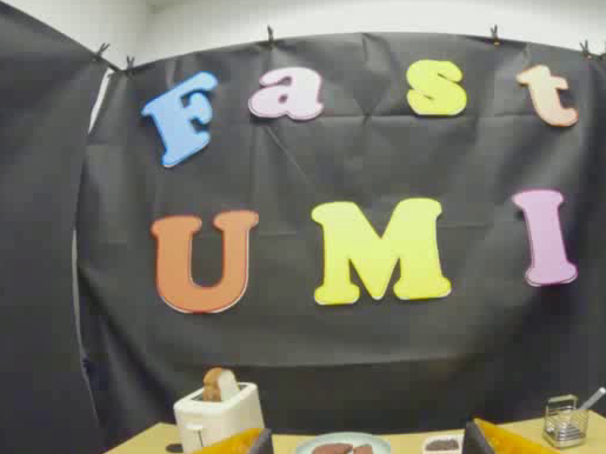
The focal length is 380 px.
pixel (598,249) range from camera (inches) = 32.0
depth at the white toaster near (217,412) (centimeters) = 60.6
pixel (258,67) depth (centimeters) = 117.3
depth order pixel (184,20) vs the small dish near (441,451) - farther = pixel (184,20)
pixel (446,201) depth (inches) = 37.3
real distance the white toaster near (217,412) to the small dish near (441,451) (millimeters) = 458
